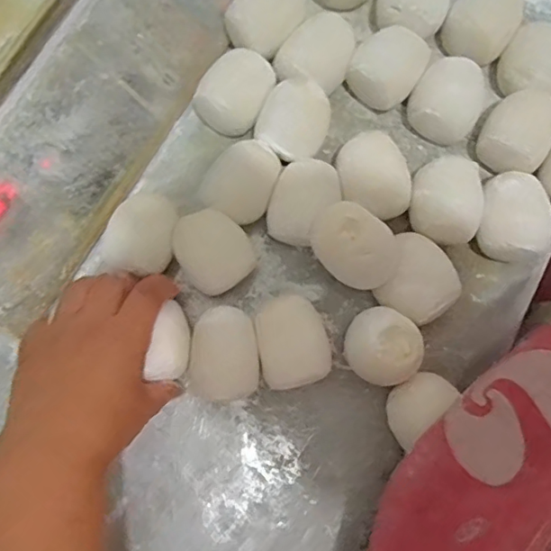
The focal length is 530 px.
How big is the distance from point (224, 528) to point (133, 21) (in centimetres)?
37.2

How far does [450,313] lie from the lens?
16.07 inches

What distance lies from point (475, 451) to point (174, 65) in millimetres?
344

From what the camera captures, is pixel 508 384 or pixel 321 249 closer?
pixel 508 384

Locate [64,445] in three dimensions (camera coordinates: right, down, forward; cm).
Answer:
(-10.2, 8.2, 25.8)

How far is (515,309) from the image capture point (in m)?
0.409

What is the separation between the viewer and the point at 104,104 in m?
0.385

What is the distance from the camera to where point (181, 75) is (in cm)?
41.6

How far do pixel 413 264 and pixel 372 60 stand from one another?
0.507ft

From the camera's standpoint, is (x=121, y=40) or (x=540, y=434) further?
(x=121, y=40)

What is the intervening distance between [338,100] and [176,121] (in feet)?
0.435

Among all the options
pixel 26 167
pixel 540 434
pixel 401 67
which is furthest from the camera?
pixel 401 67

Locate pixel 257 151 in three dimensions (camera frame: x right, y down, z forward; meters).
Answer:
(-0.013, -0.089, 0.384)

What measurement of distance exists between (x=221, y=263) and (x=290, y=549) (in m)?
0.211

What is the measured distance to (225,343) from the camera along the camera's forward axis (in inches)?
14.41

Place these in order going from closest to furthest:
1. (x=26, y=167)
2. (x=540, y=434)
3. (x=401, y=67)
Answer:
(x=540, y=434), (x=26, y=167), (x=401, y=67)

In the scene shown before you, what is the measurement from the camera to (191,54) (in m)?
0.415

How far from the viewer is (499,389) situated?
0.315 metres

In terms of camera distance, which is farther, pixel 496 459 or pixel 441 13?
pixel 441 13

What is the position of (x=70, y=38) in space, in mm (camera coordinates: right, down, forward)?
(-139, -161, 360)

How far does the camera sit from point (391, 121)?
1.414 ft

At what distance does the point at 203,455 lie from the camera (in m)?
0.390

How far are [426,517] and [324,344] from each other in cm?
12.5
